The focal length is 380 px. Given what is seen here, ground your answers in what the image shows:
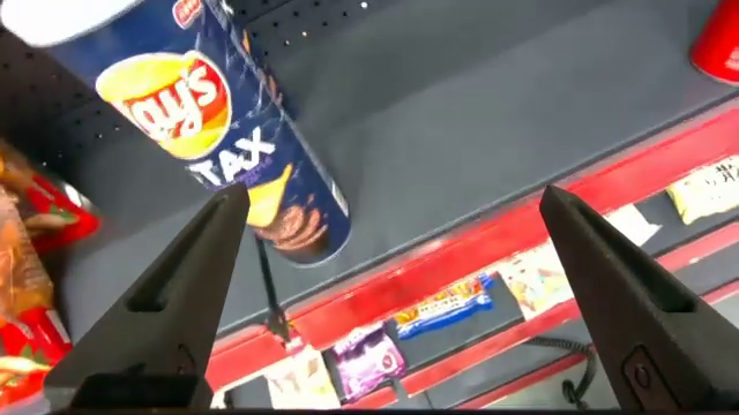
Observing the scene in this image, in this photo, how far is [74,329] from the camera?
1.043 ft

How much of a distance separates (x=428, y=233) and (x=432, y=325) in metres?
0.38

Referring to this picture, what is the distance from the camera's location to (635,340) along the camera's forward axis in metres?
0.08

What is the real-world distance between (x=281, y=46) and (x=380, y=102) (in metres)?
0.15

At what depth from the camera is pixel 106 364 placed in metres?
0.07

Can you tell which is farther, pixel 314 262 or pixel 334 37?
pixel 334 37

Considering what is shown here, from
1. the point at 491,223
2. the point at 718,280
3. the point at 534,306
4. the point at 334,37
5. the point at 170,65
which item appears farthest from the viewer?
the point at 718,280

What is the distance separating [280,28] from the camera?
40.1cm

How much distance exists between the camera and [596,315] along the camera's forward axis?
96mm

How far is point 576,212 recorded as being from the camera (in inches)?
4.27

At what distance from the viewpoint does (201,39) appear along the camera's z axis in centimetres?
14.0

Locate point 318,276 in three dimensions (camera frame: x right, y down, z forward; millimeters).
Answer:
(-37, 46, 275)

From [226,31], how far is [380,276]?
0.571 feet

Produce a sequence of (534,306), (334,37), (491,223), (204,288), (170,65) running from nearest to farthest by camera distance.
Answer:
(204,288) → (170,65) → (491,223) → (334,37) → (534,306)

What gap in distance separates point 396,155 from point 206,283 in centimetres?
23.8

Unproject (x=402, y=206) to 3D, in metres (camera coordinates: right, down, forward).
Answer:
(0.025, -0.004, 0.286)

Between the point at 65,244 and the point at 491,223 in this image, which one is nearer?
the point at 491,223

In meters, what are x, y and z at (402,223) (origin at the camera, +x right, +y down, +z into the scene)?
(0.024, 0.008, 0.279)

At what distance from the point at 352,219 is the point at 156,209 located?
0.20m

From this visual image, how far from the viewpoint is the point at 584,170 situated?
0.26m

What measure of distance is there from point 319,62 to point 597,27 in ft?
0.86

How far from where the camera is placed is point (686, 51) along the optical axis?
0.29m

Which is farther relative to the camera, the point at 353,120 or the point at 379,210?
the point at 353,120
